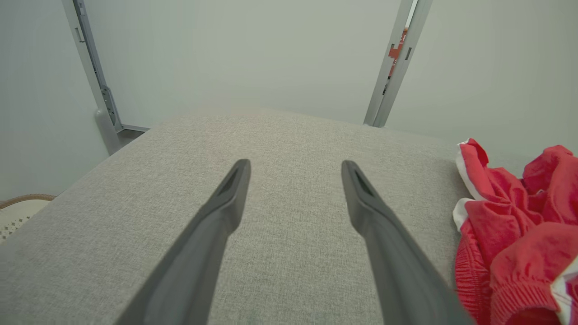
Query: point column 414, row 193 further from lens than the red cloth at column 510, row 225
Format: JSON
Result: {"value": true}
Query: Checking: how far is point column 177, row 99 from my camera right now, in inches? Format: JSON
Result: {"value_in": 31.4}
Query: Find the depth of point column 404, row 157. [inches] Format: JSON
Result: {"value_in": 13.8}
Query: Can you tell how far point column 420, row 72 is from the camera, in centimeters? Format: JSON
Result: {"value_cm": 66.0}
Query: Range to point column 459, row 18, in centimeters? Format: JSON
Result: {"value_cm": 57.3}
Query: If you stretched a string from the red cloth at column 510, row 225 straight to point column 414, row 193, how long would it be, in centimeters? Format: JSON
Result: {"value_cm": 10.1}
